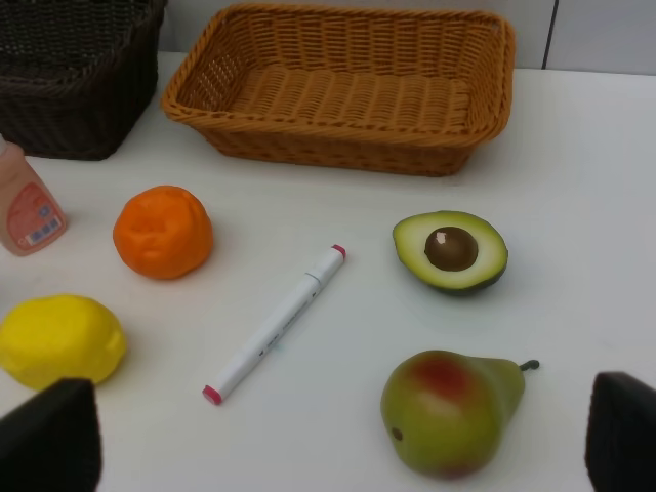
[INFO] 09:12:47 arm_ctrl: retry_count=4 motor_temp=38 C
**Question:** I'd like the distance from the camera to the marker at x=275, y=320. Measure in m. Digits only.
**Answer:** 0.436

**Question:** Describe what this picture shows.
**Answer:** A white table holds a halved avocado, a pear, an orange fruit, a yellow lemon-like fruit, a white pen with red ends, a pinkish bottle and two baskets, with dark gripper fingers at the lower edges.

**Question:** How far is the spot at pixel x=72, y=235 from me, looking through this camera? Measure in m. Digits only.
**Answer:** 0.533

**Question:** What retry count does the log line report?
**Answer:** 4

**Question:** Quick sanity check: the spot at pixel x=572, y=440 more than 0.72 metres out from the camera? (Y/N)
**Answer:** N

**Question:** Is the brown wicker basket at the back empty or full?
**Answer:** empty

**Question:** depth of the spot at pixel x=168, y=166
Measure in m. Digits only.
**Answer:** 0.583

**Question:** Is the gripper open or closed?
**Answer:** open

